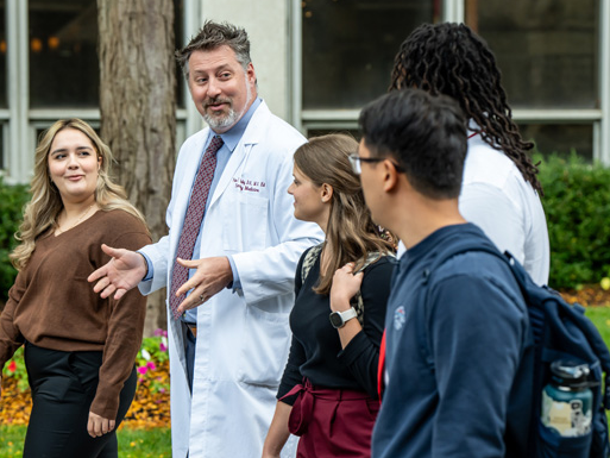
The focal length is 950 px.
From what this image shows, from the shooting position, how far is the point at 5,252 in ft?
31.7

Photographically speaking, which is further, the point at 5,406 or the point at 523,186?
the point at 5,406

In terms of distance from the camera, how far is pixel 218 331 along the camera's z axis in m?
3.71

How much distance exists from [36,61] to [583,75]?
22.3 ft

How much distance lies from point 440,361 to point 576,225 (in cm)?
942

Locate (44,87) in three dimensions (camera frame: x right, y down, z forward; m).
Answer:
(-3.07, -1.67, 11.15)

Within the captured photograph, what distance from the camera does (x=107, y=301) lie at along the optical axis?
152 inches

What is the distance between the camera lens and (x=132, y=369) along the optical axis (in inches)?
152

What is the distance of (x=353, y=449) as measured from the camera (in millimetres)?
2975

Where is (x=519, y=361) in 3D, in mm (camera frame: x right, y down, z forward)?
(423, 261, 1880)

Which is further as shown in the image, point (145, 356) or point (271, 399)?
point (145, 356)

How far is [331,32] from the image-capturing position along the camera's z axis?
1154 centimetres

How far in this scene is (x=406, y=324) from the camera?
6.44 ft

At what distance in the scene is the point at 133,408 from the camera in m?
6.47

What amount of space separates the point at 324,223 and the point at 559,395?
4.96 ft

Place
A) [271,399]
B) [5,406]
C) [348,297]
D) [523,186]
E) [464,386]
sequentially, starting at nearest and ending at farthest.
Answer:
[464,386] < [523,186] < [348,297] < [271,399] < [5,406]

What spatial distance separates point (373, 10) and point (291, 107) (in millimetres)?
1582

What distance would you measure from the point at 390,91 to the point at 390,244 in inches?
38.5

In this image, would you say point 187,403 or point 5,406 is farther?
point 5,406

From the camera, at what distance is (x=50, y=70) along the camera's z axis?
11.1m

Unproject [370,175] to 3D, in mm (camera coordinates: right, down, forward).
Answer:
(139, -114, 2018)

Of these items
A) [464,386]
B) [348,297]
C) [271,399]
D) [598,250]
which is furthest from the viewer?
[598,250]

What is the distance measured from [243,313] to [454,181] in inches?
73.4
